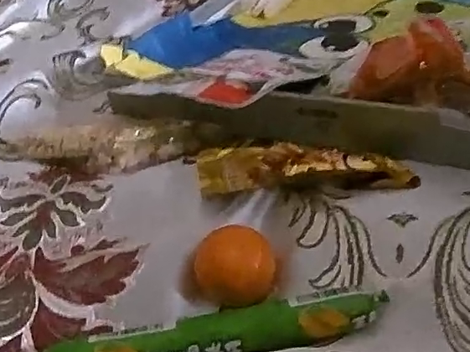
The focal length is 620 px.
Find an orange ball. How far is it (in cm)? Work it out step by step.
Location: (236, 266)
Edges: (194, 287), (271, 249)
Size in the image = sqrt((271 - 194)^2 + (287 - 249)^2) = 86 px
Real size ≈ 3.7 cm
Depth = focal length * real size / size in the image = 620 * 3.7 / 86 = 26.7 cm
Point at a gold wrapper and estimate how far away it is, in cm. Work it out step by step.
Location: (303, 170)
Edges: (197, 172), (400, 163)
Size in the image = sqrt((400 - 197)^2 + (172 - 163)^2) = 203 px
Real size ≈ 10.4 cm
Depth = focal length * real size / size in the image = 620 * 10.4 / 203 = 31.8 cm
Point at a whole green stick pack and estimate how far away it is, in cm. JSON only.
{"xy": [211, 338], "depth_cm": 23.6}
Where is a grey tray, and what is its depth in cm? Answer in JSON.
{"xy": [462, 145], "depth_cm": 30.1}
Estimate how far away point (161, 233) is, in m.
0.287
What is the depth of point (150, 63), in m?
0.427
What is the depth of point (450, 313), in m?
0.241
